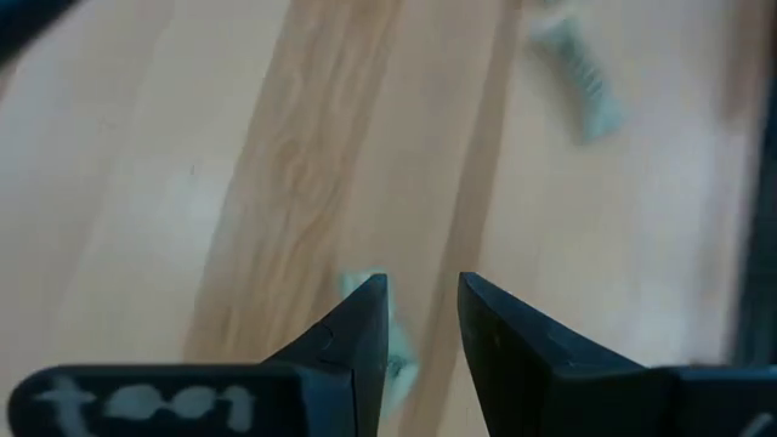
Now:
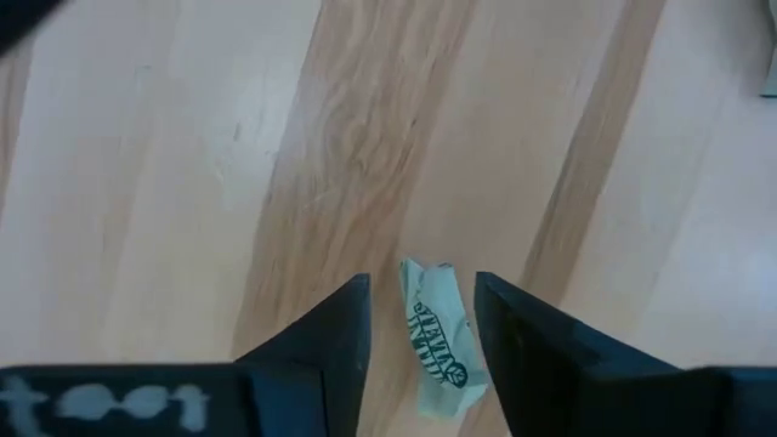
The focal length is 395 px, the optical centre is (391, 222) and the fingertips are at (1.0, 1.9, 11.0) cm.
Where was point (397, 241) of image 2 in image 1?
[335, 255]
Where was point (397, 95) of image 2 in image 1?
[328, 140]
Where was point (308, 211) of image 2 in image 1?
[257, 232]
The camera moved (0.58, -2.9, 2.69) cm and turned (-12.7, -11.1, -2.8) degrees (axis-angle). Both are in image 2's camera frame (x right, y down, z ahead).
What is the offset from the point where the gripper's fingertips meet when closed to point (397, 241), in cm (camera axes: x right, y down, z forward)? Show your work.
Match in image 1: (335, 255)
Lens distortion: small
With the camera's turn undone = (335, 255) rotated by (12.7, 11.1, 2.8) degrees = (413, 166)
Disparity in y = 166 − 241 = -75 px
Pixels from centre = 166 − 222 = -56 px
Depth = (focal length × move down − pixels from centre × move ahead) / disparity = (395 × (-2.9) − (-56) × 2.69) / (-75) = (-1145.5 − (-150.64)) / (-75) = -994.86 / (-75) = 13.3 cm
Right of the camera = (x − centre x) × depth / focal length = (397 − 391) × 13.3 / 395 = 0.2 cm
Down from the camera = (y − centre y) × depth / focal length = (241 − 222) × 13.3 / 395 = 0.6 cm
Offset = (right, down, depth) − fingertips = (0.2, 0.6, 13.3) − (1.0, 1.9, 11.0) = (-0.8, -1.3, 2.3) cm
Between the fingers? no
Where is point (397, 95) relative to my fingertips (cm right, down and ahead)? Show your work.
Match in image 1: (328, 140)
Lens distortion: small
With the camera's turn undone = (328, 140) rotated by (12.7, 11.1, 2.8) degrees = (410, 43)
Disparity in y = 43 − 95 = -52 px
Pixels from centre = 43 − 222 = -179 px
Depth = (focal length × move down − pixels from centre × move ahead) / disparity = (395 × (-2.9) − (-179) × 2.69) / (-52) = (-1145.5 − (-481.51)) / (-52) = -663.99 / (-52) = 12.8 cm
Right of the camera = (x − centre x) × depth / focal length = (397 − 391) × 12.8 / 395 = 0.2 cm
Down from the camera = (y − centre y) × depth / focal length = (95 − 222) × 12.8 / 395 = -4.1 cm
Offset = (right, down, depth) − fingertips = (0.2, -4.1, 12.8) − (1.0, 1.9, 11.0) = (-0.8, -6.0, 1.8) cm
Between the fingers? no
